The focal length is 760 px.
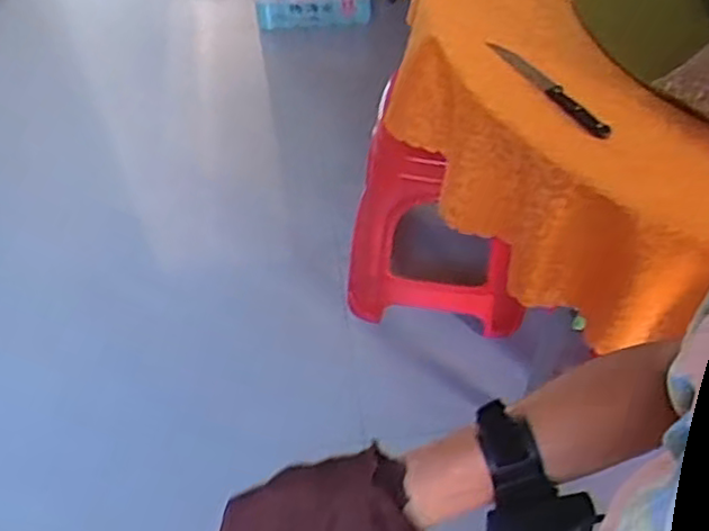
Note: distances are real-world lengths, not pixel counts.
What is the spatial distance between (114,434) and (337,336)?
0.743 metres

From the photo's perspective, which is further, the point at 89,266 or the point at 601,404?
the point at 89,266

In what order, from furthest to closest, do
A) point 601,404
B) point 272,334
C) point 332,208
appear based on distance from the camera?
point 272,334
point 332,208
point 601,404

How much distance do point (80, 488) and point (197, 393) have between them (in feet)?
1.432

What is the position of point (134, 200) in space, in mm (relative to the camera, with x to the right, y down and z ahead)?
(-645, -190, 2218)

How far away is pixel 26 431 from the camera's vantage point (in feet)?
7.184

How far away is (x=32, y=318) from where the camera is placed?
7.214 feet

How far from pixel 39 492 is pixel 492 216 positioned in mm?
1706

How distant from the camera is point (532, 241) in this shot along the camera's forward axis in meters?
1.019

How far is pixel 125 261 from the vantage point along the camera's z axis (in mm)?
2256

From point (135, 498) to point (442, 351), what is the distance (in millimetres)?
1249

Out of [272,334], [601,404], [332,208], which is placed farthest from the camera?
[272,334]

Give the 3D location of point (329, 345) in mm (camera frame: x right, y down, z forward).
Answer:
(-79, 252, 2368)

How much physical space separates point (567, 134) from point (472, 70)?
0.606 ft

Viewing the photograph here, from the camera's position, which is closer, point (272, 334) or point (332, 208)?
point (332, 208)

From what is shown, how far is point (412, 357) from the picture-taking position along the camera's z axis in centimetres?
161.5

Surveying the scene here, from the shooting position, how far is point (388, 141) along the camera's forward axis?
1.368 meters

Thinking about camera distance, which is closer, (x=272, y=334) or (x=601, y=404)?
(x=601, y=404)

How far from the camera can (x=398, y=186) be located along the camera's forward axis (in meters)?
1.426

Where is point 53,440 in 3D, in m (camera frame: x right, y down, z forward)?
(-0.887, 0.516, 2.230)

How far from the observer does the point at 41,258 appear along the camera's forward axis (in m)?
2.188

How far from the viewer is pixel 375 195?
4.803ft

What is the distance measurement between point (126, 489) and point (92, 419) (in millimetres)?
249
